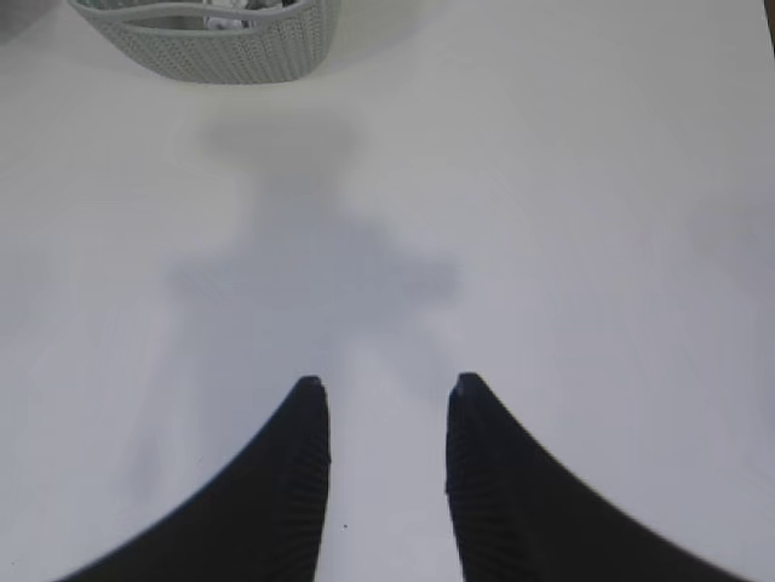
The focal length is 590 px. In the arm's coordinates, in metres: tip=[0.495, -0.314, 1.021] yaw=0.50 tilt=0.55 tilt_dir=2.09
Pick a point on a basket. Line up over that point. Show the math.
Basket: pixel (283, 41)
Where the gripper would land: (383, 358)
Gap right in the picture ≈ -0.052 m
Gap up in the picture ≈ 0.171 m
Picture right, in the arm's axes = (cos(yaw), sin(yaw)) = (cos(0.50), sin(0.50)) = (0.878, 0.479)
Picture up, in the arm's axes = (-sin(yaw), cos(yaw)) = (-0.479, 0.878)
Move = gap right × picture right + gap up × picture up = -0.052 × (0.878, 0.479) + 0.171 × (-0.479, 0.878) = (-0.128, 0.125) m
Target = tip + move = (0.495, -0.314) + (-0.128, 0.125) = (0.367, -0.189) m
Length of the move = √((-0.128)² + 0.125²) = 0.179 m
Lined up before moving (within 0.02 m)? 0.179 ≥ 0.02, so no
